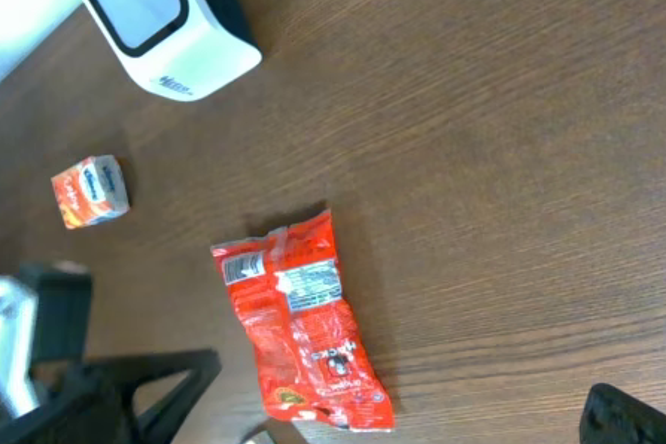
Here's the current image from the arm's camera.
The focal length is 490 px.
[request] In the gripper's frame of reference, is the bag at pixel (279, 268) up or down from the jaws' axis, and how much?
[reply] 0.100 meters down
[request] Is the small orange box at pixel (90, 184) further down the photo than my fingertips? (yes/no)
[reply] no
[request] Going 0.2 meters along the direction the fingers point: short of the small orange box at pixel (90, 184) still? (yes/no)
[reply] yes
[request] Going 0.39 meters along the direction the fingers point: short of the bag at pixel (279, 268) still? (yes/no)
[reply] no
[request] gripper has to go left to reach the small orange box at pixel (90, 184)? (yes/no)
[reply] yes
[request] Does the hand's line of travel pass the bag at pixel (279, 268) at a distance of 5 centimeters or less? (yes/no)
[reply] no
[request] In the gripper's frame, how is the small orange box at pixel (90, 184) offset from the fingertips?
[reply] 0.241 meters to the left, 0.075 meters down, 0.348 meters forward
